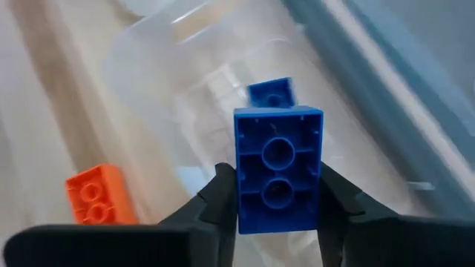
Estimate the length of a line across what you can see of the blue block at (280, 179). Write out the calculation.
Physical size ≈ 4.4 cm
Edges: (278, 108), (283, 231)
Size in pixels = √((283 − 278)² + (231 − 108)²) = 123 px
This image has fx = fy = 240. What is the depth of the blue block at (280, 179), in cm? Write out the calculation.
Depth = focal length × physical size ÷ size in pixels = 240 × 4.4 ÷ 123 = 8.6 cm
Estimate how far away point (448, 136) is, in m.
0.178
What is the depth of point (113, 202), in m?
0.169
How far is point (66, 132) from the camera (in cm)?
20.5
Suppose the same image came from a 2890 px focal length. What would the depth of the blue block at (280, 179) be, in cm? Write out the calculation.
Depth = focal length × physical size ÷ size in pixels = 2890 × 4.4 ÷ 123 = 103.4 cm
